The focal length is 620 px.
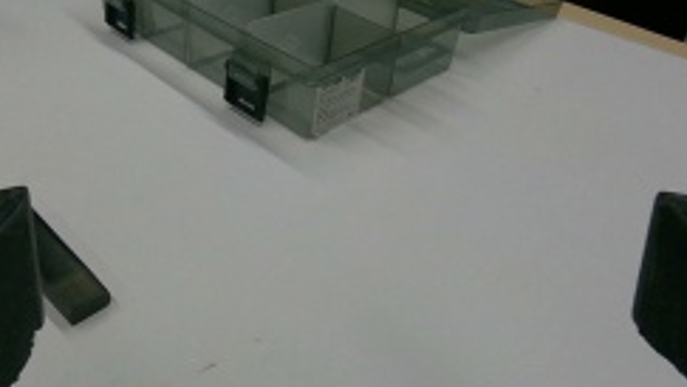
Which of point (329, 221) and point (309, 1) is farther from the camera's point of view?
point (309, 1)

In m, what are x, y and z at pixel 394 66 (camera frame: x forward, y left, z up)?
(0.319, -0.026, 0.066)

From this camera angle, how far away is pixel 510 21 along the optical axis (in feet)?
1.356

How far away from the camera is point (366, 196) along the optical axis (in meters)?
0.277

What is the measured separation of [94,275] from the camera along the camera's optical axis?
0.692ft

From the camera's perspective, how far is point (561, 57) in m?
0.411

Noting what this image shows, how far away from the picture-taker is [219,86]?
33.5 centimetres

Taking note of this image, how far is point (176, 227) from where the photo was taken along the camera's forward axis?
0.806 ft

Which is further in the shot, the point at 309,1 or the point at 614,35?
the point at 614,35

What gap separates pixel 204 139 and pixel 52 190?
7.5 cm

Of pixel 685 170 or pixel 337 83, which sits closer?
pixel 337 83

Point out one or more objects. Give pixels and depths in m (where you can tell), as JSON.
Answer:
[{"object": "small dark flat bar", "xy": [69, 272], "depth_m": 0.207}, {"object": "grey see-through compartment box", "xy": [286, 9]}]

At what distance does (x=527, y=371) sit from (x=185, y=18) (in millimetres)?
237

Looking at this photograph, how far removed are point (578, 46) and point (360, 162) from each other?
218mm

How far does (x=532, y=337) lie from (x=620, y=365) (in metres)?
0.030

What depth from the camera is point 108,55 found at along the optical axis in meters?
0.350

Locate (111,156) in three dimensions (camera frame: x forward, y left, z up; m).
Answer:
(0.276, 0.107, 0.017)

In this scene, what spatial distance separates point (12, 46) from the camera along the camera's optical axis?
1.134ft
